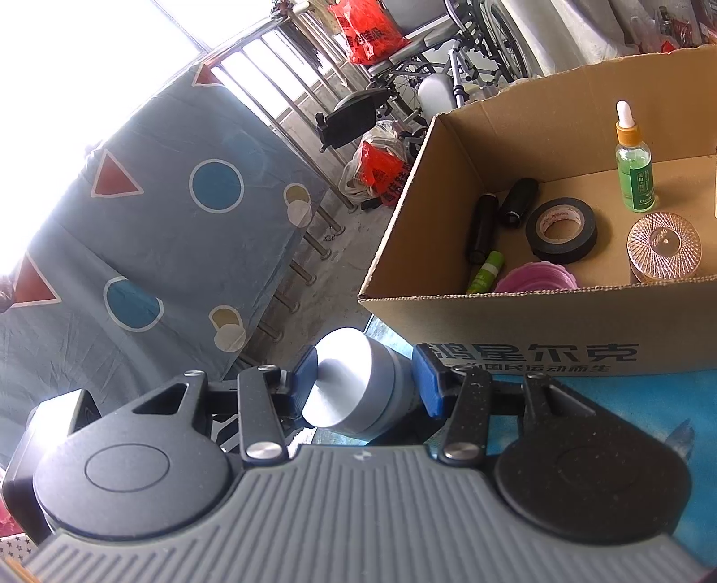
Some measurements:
What's the straight distance from the spot at (370, 364) over to the spot at (401, 135), in mm?
1505 millimeters
Find out if the spot at (401, 135) is farther than 800 millimeters from the camera
yes
What's the range from the camera to the spot at (255, 165), in mm?
1297 millimeters
Is the spot at (370, 364) nearer to the camera than the spot at (220, 344), or the other way round?
the spot at (370, 364)
the depth at the spot at (285, 94), in mm?
1435 millimeters
Who's farther from the camera here, the spot at (505, 299) or the spot at (480, 253)?
the spot at (480, 253)
How far off is the spot at (480, 253) from the spot at (220, 344), in mm?
1119 millimeters
